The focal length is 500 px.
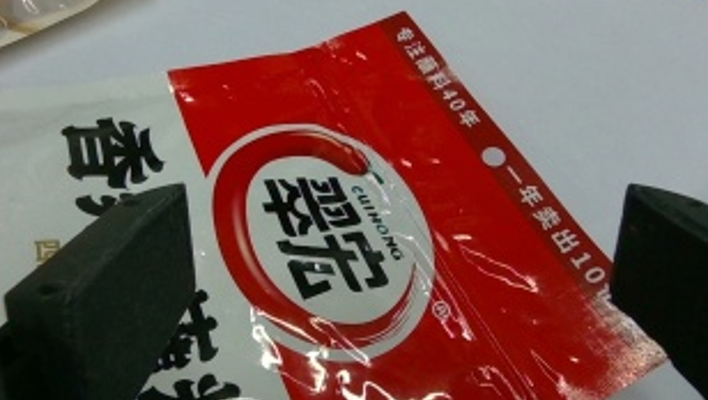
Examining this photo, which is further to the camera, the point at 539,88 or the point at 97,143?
the point at 539,88

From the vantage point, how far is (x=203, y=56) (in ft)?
0.62

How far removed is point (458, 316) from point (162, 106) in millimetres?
118

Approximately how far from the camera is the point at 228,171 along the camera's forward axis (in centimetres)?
15.9

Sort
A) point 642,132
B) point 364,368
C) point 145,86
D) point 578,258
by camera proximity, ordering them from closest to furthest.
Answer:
point 364,368 < point 578,258 < point 145,86 < point 642,132

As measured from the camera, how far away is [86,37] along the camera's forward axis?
182 millimetres

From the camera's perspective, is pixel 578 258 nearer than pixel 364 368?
No

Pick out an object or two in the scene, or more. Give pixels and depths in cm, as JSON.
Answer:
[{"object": "red pouch", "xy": [334, 244], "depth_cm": 15.2}]

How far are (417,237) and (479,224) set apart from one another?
0.070ft

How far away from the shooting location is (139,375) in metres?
0.07

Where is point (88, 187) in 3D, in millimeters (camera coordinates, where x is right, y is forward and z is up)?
(-75, 141, 4)

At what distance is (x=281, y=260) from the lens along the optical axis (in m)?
0.15

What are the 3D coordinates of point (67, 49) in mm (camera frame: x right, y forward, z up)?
(-103, 177, 54)

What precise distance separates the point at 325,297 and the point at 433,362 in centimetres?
3.4

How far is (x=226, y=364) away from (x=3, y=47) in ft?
0.45

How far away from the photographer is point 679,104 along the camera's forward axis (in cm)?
24.3

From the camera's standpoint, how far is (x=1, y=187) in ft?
0.43

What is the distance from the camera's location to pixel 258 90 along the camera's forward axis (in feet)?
0.60
